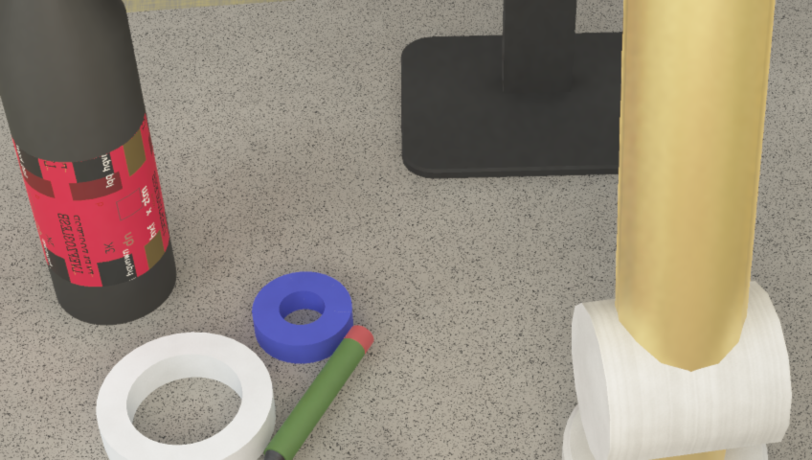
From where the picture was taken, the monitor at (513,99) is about 121.3 cm away.
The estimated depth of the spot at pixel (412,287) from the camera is 108.3 cm.
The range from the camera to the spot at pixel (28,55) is 90.0 cm.
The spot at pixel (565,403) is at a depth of 100.3 cm.
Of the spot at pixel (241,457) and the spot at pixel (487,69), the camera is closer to the spot at pixel (241,457).
